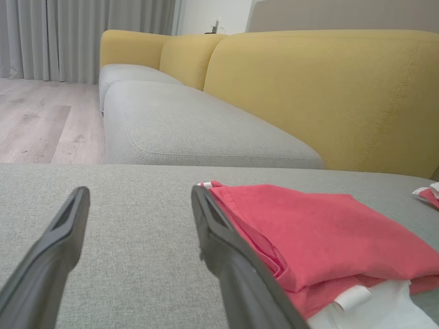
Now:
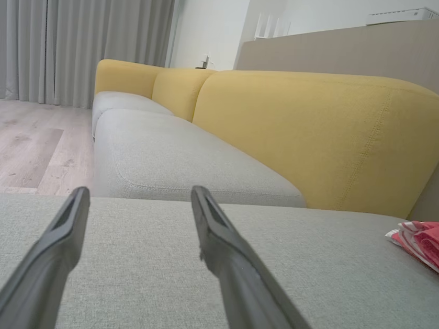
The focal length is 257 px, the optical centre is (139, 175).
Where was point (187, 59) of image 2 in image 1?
[195, 25]
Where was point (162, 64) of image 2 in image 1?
[169, 32]
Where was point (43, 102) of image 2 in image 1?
[48, 79]
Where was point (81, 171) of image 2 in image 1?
[92, 146]
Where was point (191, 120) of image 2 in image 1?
[202, 88]
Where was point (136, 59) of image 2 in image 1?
[142, 29]
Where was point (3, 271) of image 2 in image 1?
[31, 231]
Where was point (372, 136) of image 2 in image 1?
[398, 93]
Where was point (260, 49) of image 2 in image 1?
[275, 9]
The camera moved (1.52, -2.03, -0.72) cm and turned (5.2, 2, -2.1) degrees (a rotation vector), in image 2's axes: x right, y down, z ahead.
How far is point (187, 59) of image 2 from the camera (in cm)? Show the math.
Same point in image 1: (195, 25)
Lens distortion: small
Corrected for the turn = (195, 25) rotated by (-5.2, -2, 2.1) degrees = (188, 58)
Parallax in x = 188 - 187 = 1 px, too small to triangulate
Estimated depth ~ 274.3 cm
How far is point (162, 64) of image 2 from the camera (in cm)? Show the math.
Same point in image 1: (169, 32)
Lens distortion: small
Corrected for the turn = (169, 32) rotated by (-5.2, -2, 2.1) degrees = (163, 63)
Parallax in x = 163 - 162 = 1 px, too small to triangulate
Estimated depth ~ 355.8 cm
